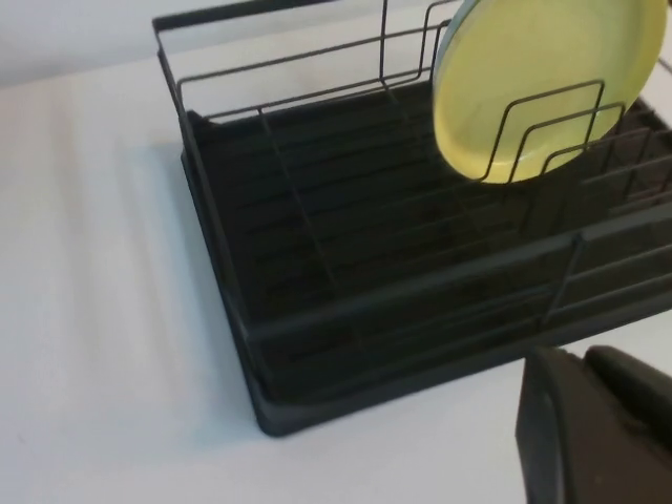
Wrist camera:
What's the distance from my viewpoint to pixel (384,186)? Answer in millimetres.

548

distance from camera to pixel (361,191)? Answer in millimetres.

547

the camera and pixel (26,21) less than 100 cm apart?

Yes.

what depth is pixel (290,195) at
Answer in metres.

0.550

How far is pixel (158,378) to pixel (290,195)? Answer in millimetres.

187

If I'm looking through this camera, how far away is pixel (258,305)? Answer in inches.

19.0

